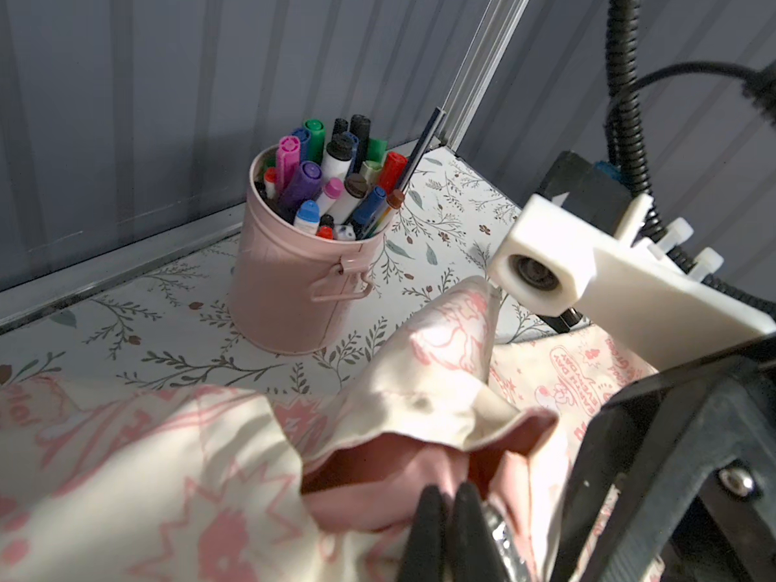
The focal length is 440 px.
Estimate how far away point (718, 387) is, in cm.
11.1
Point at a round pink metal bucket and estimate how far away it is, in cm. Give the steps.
Pixel: (301, 277)
Opposite edges: (239, 244), (371, 266)
Span in the image = √((371 - 239)² + (266 - 244)²) = 134 px
Actual span ≈ 8.7 cm
Depth = focal length × actual span / span in the image = 440 × 8.7 / 134 = 28.6 cm
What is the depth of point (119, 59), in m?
0.26
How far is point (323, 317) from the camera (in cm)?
31.0
